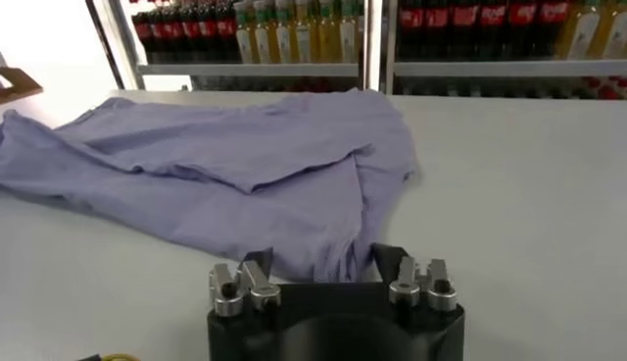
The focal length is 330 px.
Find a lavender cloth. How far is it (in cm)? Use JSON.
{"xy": [281, 175], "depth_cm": 33.4}
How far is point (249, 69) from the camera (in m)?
1.130
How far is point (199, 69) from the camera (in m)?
1.195
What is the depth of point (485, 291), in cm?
20.8
